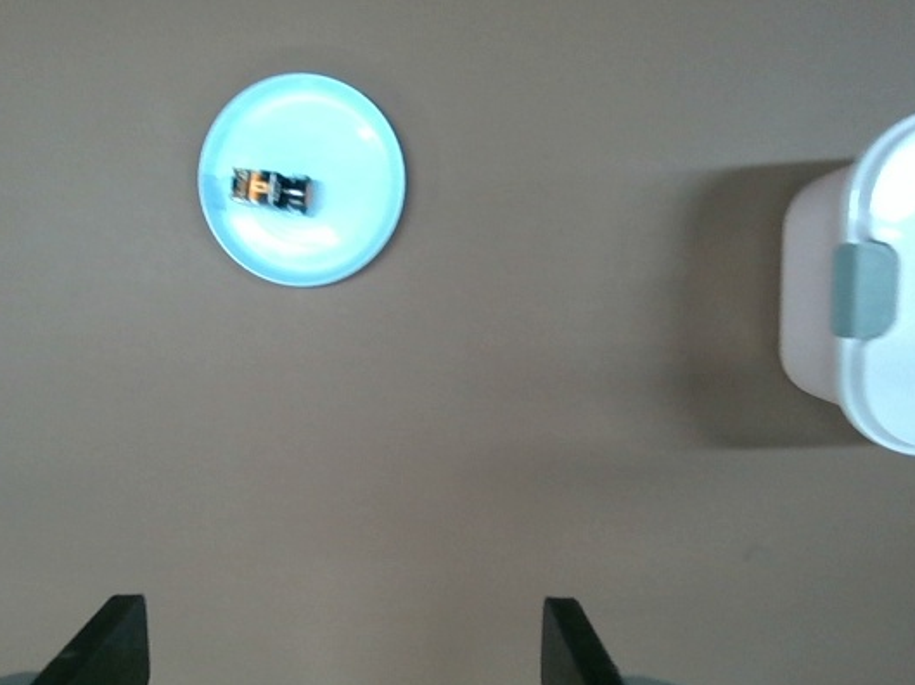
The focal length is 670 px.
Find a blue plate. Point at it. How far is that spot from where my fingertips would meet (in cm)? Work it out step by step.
Where the fingertips would meet: pixel (345, 634), depth ≈ 16.4 cm
Blue plate: pixel (296, 123), depth ≈ 60.3 cm
Ahead = object depth − fingertip depth = 60.3 − 16.4 = 43.9 cm
Right of the fingertips ≈ -7.2 cm
Down from the fingertips ≈ -29.4 cm
Distance = √(ahead² + right² + down²) = √(43.9² + (-7.2)² + (-29.4)²) = 53.3 cm
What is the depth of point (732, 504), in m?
0.64
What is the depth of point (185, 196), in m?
0.62
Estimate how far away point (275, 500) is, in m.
0.66
